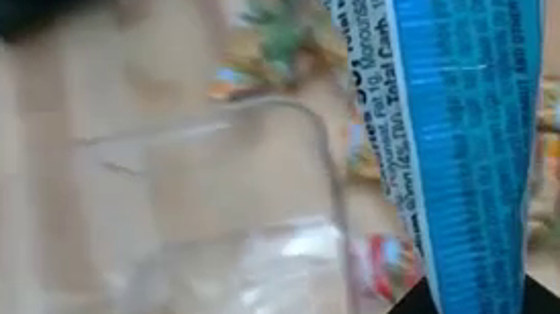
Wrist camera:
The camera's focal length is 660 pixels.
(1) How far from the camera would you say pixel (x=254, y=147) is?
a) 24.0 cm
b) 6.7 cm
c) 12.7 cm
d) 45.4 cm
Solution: d
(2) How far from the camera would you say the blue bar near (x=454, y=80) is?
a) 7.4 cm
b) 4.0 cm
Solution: a
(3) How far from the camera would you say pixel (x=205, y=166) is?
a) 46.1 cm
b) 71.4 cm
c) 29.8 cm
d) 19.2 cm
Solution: a
